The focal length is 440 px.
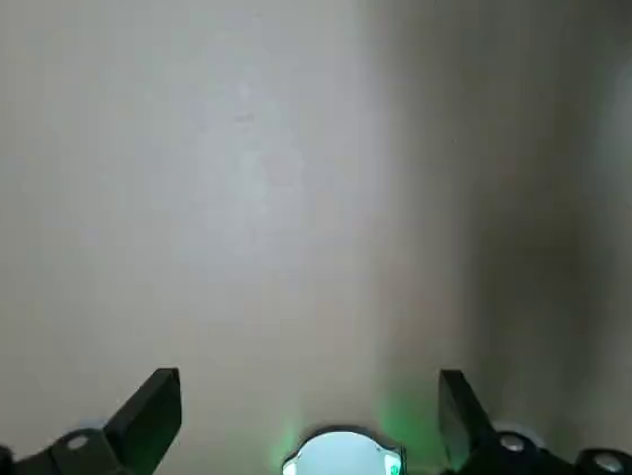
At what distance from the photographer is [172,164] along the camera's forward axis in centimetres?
52.1

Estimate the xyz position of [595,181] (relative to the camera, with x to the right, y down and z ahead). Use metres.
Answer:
(0.333, -0.066, 0.505)

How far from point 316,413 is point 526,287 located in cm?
35.7

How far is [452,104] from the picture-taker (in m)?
0.478

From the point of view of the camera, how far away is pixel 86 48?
1.548ft

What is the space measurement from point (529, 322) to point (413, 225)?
0.222m

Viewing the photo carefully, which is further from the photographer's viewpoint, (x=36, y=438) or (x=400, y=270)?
(x=36, y=438)

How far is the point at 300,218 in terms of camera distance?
540 mm

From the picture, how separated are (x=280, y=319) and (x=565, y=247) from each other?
15.06 inches

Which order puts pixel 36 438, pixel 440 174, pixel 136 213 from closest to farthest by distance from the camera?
pixel 440 174, pixel 136 213, pixel 36 438

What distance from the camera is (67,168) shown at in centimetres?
52.8

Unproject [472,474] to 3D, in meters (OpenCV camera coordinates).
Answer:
(0.030, 0.045, 0.082)

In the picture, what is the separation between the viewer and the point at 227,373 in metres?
0.645

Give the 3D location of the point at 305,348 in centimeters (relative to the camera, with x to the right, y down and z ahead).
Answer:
(-1.5, 15.6, 62.1)

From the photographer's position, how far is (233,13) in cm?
45.1

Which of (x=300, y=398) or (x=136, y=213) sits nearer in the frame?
(x=136, y=213)

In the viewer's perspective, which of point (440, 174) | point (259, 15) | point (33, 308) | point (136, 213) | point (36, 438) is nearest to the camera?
point (259, 15)

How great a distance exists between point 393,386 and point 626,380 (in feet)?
1.127

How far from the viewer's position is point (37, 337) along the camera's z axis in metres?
0.632

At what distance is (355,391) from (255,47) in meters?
0.483

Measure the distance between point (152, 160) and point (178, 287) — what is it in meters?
0.171

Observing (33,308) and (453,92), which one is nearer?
(453,92)

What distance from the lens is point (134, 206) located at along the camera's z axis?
54.5cm
